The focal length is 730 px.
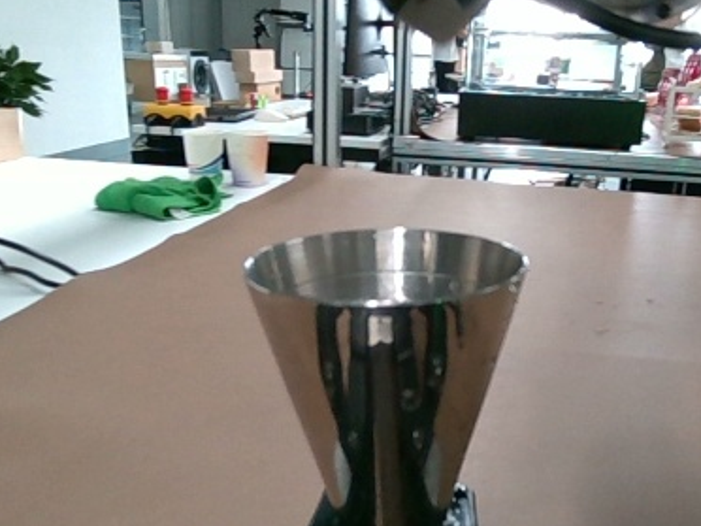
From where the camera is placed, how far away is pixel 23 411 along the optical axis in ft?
1.53

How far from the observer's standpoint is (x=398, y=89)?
194.4 cm

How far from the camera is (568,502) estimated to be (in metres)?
0.36

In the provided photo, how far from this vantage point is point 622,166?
1757mm

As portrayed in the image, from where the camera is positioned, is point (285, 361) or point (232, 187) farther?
point (232, 187)

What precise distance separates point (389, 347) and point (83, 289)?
0.65 m

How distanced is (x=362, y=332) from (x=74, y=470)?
1.160ft

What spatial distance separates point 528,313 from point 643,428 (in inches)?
8.35

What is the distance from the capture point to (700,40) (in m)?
0.27

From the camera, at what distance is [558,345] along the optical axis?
0.57 m

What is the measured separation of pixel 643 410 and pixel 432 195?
2.391 ft

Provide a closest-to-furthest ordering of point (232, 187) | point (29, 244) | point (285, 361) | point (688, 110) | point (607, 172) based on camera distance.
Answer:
1. point (285, 361)
2. point (29, 244)
3. point (232, 187)
4. point (607, 172)
5. point (688, 110)

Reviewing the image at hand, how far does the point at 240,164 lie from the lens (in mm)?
1254

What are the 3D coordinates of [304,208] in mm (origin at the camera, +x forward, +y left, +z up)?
(1045, 61, 76)

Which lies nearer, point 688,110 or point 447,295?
point 447,295

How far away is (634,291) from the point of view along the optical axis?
70.1 cm

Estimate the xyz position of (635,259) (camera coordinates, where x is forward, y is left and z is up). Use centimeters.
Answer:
(81.7, -33.2, 0.4)

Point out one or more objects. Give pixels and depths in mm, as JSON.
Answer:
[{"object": "steel cone cup", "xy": [387, 383], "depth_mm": 100}]
